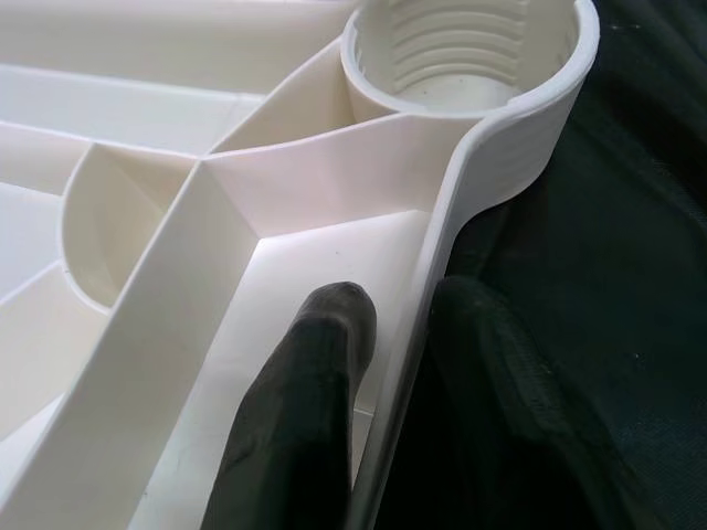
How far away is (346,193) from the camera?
0.130 metres

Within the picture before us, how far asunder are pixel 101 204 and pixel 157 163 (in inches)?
0.90

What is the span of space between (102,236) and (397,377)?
107mm

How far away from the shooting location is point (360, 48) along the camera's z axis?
0.430ft

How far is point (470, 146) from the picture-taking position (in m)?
0.092

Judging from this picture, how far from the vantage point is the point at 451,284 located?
86 mm

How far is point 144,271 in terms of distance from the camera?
113 mm

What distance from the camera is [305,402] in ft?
0.198

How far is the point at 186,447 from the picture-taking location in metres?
0.121

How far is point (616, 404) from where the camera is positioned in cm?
10.2

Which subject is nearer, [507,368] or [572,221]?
[507,368]

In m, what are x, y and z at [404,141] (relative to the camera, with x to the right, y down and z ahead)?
(0.011, -0.029, 0.110)

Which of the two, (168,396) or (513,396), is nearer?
(513,396)

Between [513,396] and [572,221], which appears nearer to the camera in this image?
[513,396]

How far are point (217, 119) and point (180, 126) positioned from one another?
0.016 metres

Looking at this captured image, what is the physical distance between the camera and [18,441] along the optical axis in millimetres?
124

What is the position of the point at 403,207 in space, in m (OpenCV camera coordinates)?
(0.013, -0.016, 0.131)

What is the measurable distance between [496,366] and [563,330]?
0.059 meters

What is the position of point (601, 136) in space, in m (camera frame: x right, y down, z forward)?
(0.076, -0.040, 0.141)

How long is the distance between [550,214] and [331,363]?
9.3cm

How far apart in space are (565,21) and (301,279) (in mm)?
99
